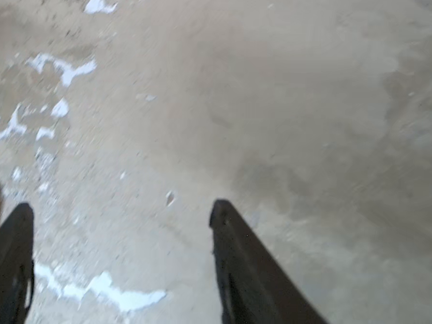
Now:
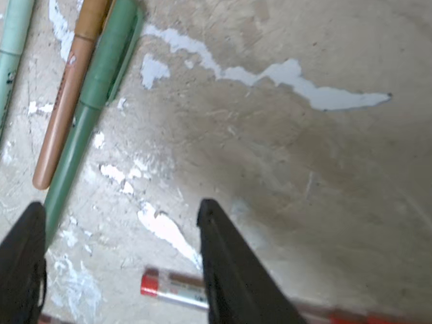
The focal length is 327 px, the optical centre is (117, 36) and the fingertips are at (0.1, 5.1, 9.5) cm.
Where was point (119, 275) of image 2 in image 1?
out of view
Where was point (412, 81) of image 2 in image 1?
[177, 277]
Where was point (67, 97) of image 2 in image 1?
out of view
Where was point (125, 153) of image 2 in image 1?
out of view
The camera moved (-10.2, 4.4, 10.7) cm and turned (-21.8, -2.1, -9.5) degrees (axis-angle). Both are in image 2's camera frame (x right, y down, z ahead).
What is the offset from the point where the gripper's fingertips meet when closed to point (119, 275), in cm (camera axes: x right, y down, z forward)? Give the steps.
In image 1: out of view, so can't triangulate
Depth by eye ≈ 16.8 cm
Right of the camera ≈ 0.1 cm
Down from the camera ≈ 11.5 cm
From the fingertips = (right, down, depth) - fingertips = (0.1, 11.5, 16.8) - (0.1, 5.1, 9.5) = (0.0, 6.4, 7.3) cm
Between the fingers? no
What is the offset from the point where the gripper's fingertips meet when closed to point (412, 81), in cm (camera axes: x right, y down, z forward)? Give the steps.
In image 1: (177, 277)
Lens distortion: small
Without the rotation = (177, 277) rotated by (21.8, 2.1, 9.5) degrees = (153, 128)
Disparity in x = 153 - 412 = -259 px
Pixels from centre = 153 - 117 = 36 px
Depth = (focal length · move right - pixels from centre · move ahead) / disparity = (327 · (-10.2) - 36 · 10.7) / (-259) = (-3335.4 - 385.2) / (-259) = -3720.6 / (-259) = 14.4 cm
Right of the camera ≈ 13.0 cm
Down from the camera ≈ 1.8 cm
From the fingertips = (right, down, depth) - fingertips = (13.0, 1.8, 14.4) - (0.1, 5.1, 9.5) = (12.9, -3.3, 4.9) cm
Between the fingers? no
